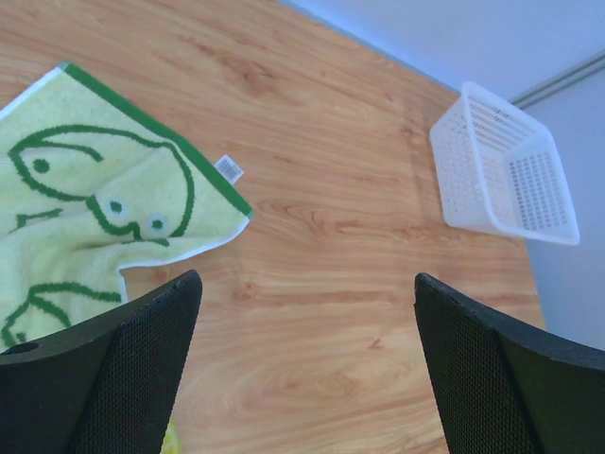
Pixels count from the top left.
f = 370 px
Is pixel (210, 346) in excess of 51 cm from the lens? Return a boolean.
False
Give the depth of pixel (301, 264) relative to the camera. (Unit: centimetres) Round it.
45 cm
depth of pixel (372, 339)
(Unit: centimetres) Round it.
48 cm
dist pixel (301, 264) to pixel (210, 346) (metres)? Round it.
0.14 m
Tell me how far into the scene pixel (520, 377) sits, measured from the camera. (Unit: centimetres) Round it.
7 cm
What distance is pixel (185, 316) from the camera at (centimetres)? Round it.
13 cm
